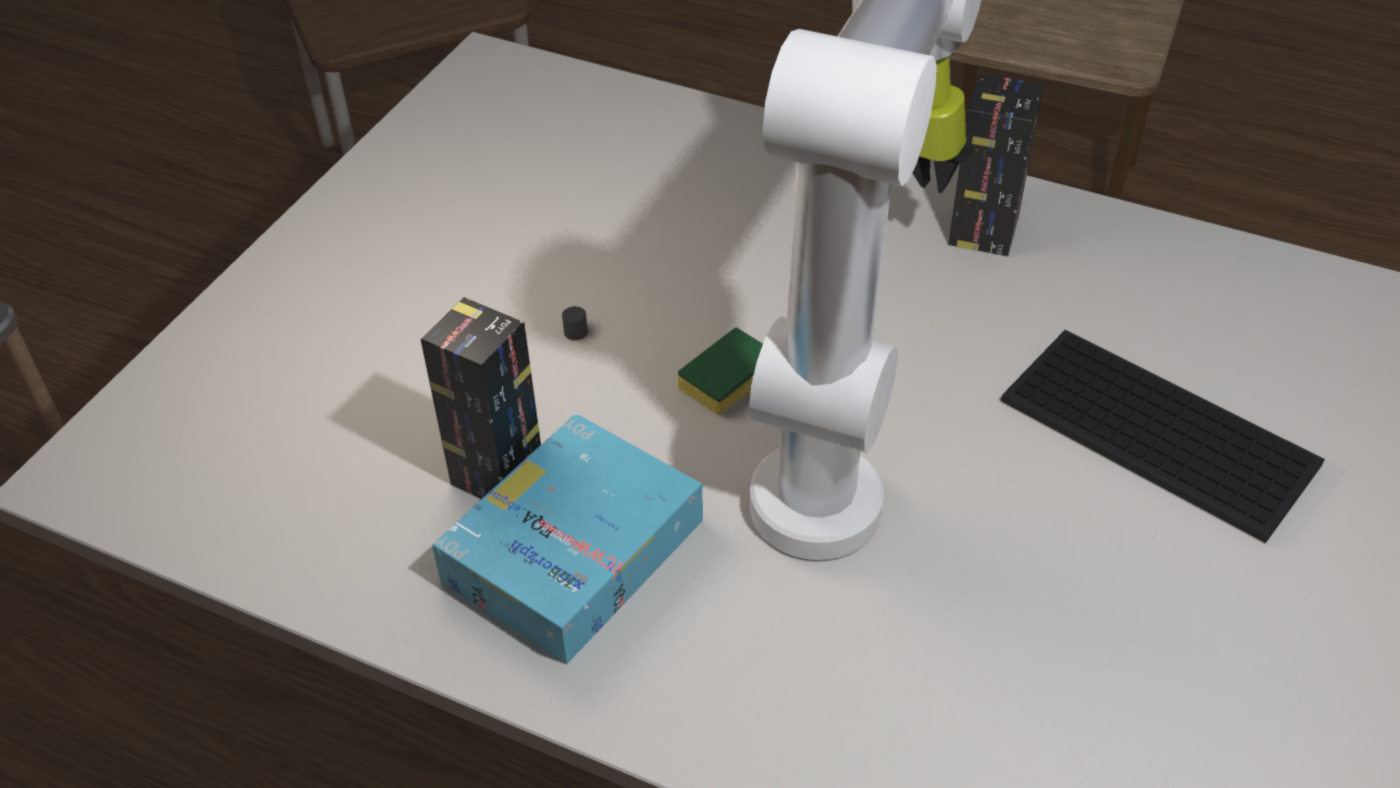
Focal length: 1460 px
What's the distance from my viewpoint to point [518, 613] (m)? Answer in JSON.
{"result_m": 1.34}
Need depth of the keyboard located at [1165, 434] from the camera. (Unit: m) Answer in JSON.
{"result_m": 1.50}
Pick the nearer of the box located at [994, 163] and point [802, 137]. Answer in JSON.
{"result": "point [802, 137]"}
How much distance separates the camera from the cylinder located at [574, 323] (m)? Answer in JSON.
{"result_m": 1.62}
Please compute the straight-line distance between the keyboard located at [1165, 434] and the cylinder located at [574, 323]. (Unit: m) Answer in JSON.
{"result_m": 0.64}
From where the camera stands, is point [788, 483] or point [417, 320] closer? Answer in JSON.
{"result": "point [788, 483]"}
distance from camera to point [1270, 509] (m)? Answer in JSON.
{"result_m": 1.43}
